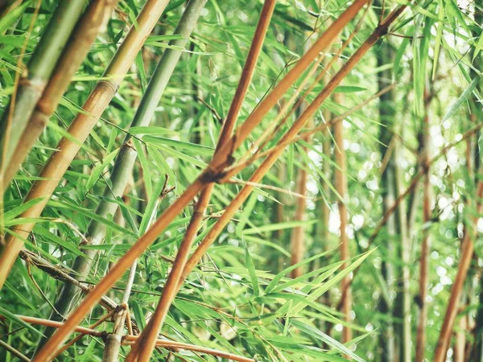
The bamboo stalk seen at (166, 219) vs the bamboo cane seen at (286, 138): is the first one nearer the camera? Yes.
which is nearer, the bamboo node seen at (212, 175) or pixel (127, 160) The bamboo node seen at (212, 175).
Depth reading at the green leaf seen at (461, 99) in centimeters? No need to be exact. Around 150 cm.
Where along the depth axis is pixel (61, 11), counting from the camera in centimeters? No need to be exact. Around 104 cm.
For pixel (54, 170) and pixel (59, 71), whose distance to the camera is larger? Pixel (54, 170).
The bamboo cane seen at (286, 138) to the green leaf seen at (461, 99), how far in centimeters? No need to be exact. Around 46 cm.
